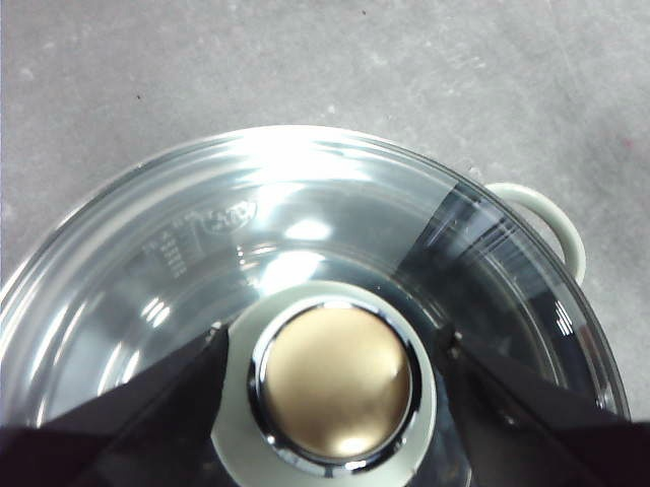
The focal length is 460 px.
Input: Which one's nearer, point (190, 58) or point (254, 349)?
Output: Of point (190, 58) and point (254, 349), the camera is closer to point (254, 349).
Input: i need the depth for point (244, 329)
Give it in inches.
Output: The estimated depth of point (244, 329) from the camera is 5.7 inches.
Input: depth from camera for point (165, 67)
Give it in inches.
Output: In this image, the depth of point (165, 67) is roughly 15.1 inches.
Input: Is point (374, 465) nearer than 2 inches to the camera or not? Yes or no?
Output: No.
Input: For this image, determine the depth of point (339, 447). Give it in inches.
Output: In camera coordinates, point (339, 447) has a depth of 4.6 inches.
